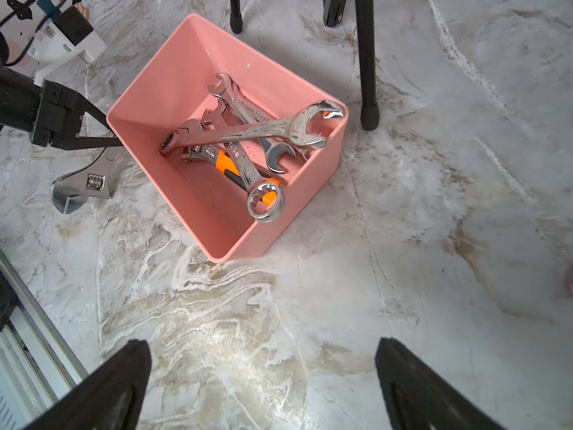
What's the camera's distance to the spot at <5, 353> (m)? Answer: 0.321
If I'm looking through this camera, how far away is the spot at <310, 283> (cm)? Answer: 24.6
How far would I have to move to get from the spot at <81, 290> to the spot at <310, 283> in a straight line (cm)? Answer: 32.5
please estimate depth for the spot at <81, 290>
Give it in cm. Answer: 31.8
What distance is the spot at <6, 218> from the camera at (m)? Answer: 0.402
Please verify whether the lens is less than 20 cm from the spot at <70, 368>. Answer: nope
